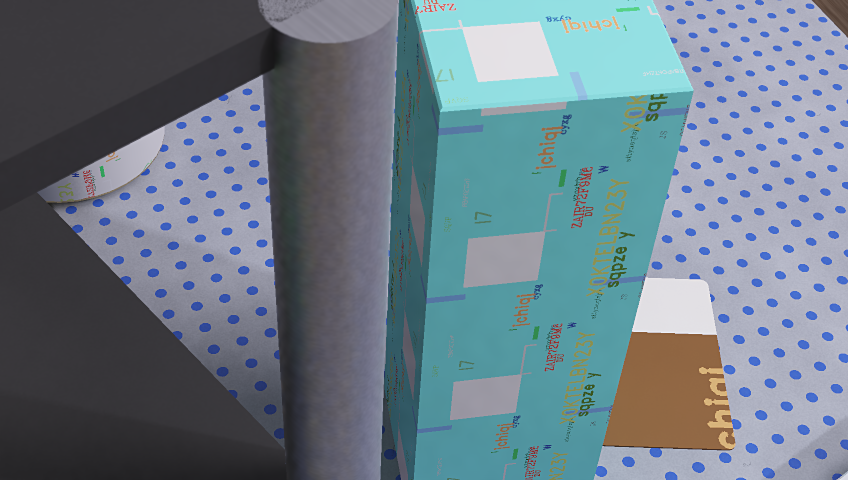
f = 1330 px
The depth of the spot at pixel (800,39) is 68.6cm.
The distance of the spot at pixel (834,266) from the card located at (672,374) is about 10.0cm.
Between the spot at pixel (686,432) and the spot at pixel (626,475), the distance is 3.2cm.
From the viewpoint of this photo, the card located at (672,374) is 53.6cm away.
